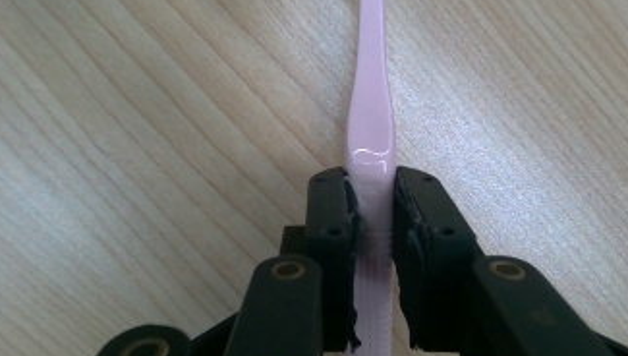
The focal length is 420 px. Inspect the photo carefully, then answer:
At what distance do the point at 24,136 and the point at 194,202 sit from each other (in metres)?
0.06

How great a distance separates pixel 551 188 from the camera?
0.12 m

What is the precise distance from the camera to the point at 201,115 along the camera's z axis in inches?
5.01

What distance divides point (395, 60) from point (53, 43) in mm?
103

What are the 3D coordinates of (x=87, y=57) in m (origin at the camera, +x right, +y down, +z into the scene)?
(-0.068, -0.036, 0.129)

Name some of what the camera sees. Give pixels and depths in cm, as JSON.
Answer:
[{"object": "pink toothbrush", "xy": [370, 120], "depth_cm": 9.9}]

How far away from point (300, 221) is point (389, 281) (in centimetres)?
3.7

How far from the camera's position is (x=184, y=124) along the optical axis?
12.8 cm

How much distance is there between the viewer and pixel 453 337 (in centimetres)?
7.7

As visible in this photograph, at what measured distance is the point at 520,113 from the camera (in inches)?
4.80

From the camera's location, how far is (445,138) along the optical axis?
12.3 cm

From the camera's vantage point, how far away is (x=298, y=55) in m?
0.12

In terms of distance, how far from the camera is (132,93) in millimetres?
128

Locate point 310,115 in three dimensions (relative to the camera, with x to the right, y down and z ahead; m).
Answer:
(-0.001, -0.019, 0.125)
